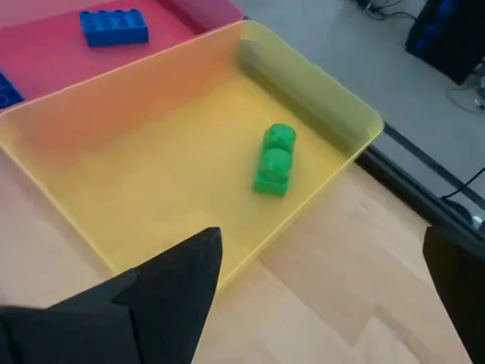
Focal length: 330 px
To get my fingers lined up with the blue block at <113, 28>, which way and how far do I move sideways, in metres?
Taken left-right from the claw, the blue block at <113, 28> is located 0.198 metres left.
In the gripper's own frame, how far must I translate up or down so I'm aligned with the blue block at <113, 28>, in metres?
The TCP, moving up or down in the end effector's frame to center on the blue block at <113, 28>, needs to go 0.089 metres up.
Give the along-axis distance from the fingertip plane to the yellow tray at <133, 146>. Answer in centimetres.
The forward distance from the fingertips along the gripper's pointing direction to the yellow tray at <133, 146> is 19.6 centimetres.
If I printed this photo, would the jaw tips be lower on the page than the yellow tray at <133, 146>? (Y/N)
Y.
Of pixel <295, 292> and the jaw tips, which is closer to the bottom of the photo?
Pixel <295, 292> is nearer the bottom of the photo than the jaw tips.
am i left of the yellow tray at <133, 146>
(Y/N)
N.
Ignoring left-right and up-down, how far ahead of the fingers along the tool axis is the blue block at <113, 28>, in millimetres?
Projected onto the approach axis, the distance from the fingertips to the blue block at <113, 28> comes to 280 millimetres.
